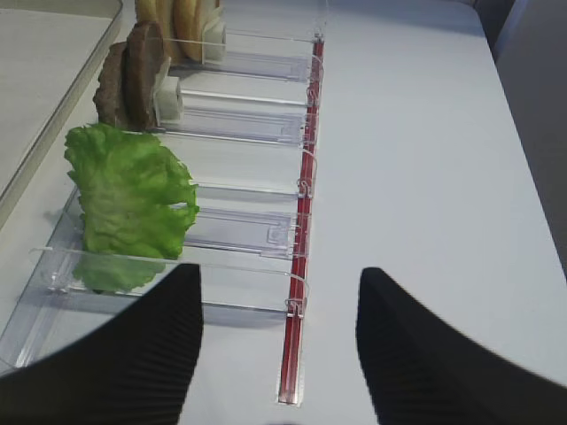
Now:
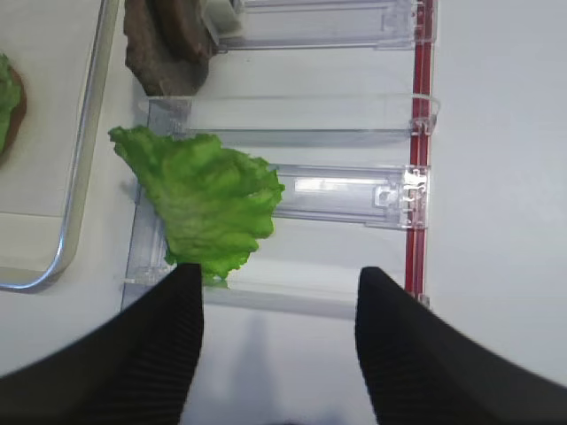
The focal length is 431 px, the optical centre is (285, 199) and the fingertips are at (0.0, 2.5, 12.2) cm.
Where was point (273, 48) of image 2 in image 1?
[200, 136]
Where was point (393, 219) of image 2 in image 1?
[282, 252]
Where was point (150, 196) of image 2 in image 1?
[87, 187]
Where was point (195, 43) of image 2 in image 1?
[146, 107]
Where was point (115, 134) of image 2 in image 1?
[74, 133]
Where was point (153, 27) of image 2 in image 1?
[120, 83]
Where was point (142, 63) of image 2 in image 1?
[106, 99]
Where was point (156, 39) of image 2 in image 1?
[120, 91]
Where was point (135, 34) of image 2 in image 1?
[107, 81]
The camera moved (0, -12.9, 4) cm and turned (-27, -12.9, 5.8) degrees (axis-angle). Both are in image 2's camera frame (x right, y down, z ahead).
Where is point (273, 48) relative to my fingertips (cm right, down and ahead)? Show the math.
In image 1: (200, 136)
Lens distortion: small
Corrected for the turn = (200, 136) rotated by (27, 12.9, -5.8) degrees = (274, -96)
Disparity in y = -96 − 48 = -144 px
Pixels from centre = -96 − 199 = -295 px
Depth = (focal length × move down − pixels from centre × move ahead) / disparity = (431 × (-12.9) − (-295) × 4) / (-144) = (-5559.9 − (-1180)) / (-144) = -4379.9 / (-144) = 30.4 cm
Right of the camera = (x − centre x) × depth / focal length = (273 − 285) × 30.4 / 431 = -0.8 cm
Down from the camera = (y − centre y) × depth / focal length = (48 − 199) × 30.4 / 431 = -10.7 cm
From the fingertips = (right, down, depth) − fingertips = (-0.8, -10.7, 30.4) − (0.0, 2.5, 12.2) = (-0.8, -13.2, 18.2) cm
Is that point where the fingertips would close? no
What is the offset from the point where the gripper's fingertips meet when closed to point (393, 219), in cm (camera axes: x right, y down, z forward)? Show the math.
In image 1: (282, 252)
Lens distortion: small
Corrected for the turn = (282, 252) rotated by (27, 12.9, -5.8) degrees = (380, 35)
Disparity in y = 35 − 219 = -184 px
Pixels from centre = 35 − 199 = -164 px
Depth = (focal length × move down − pixels from centre × move ahead) / disparity = (431 × (-12.9) − (-164) × 4) / (-184) = (-5559.9 − (-656)) / (-184) = -4903.9 / (-184) = 26.7 cm
Right of the camera = (x − centre x) × depth / focal length = (393 − 285) × 26.7 / 431 = 6.7 cm
Down from the camera = (y − centre y) × depth / focal length = (219 − 199) × 26.7 / 431 = 1.2 cm
From the fingertips = (right, down, depth) − fingertips = (6.7, 1.2, 26.7) − (0.0, 2.5, 12.2) = (6.7, -1.3, 14.5) cm
Is that point where the fingertips would close? no
